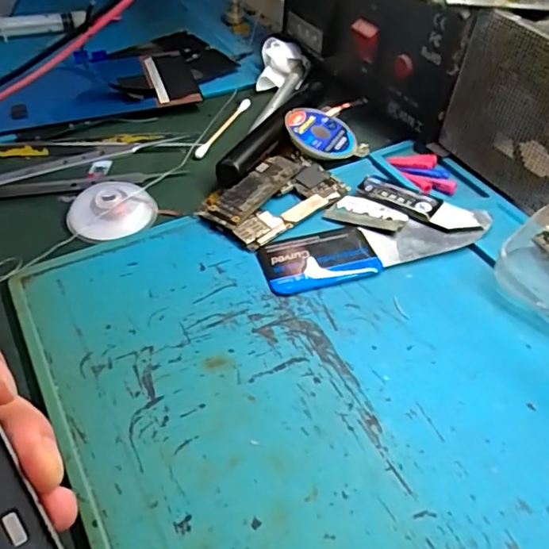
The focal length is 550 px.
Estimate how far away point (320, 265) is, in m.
0.27
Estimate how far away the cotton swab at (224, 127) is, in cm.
35.2
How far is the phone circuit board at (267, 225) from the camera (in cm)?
29.5
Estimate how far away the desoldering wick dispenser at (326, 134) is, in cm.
33.0
